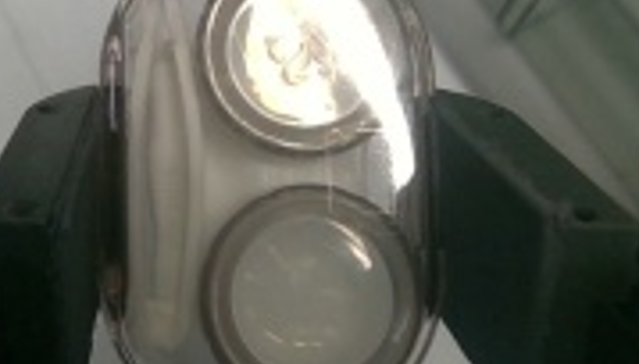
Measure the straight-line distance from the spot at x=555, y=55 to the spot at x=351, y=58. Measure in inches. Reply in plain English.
Close to 3.1 inches.
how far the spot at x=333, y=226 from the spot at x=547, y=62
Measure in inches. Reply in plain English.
Roughly 3.6 inches.
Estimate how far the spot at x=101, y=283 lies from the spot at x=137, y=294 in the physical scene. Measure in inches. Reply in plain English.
They're about 0.3 inches apart.
